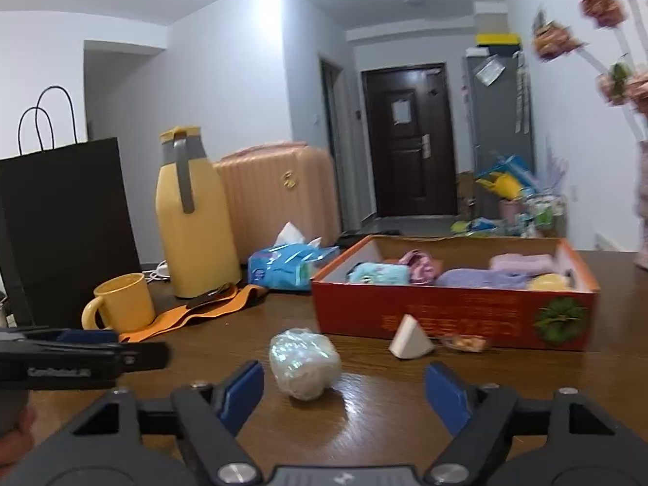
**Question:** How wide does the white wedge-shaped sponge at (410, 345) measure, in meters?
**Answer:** About 0.042m, judging by the image.

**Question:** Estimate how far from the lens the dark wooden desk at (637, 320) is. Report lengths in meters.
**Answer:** The camera is 0.358m from the dark wooden desk at (637, 320).

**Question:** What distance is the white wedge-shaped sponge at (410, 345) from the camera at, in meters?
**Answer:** Approximately 0.369m.

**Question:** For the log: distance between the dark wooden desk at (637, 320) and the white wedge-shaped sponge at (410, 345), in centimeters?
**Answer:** Close to 31.3cm.

